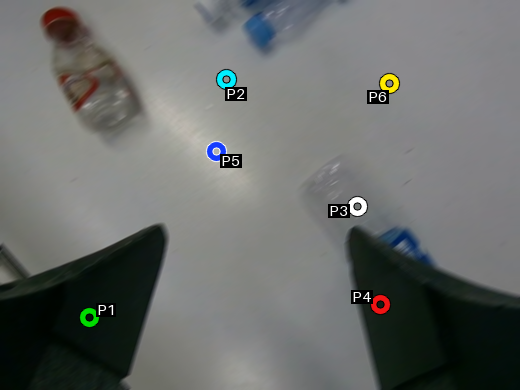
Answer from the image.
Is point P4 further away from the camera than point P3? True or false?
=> False
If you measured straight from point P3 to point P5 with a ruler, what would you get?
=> Approximately 6.8 in
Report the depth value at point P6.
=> Approximately 14.6 in
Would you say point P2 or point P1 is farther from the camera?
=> Point P2
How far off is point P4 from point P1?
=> Approximately 3.5 in
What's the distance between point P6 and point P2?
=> Approximately 7.5 in
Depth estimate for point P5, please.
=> Approximately 14.5 in
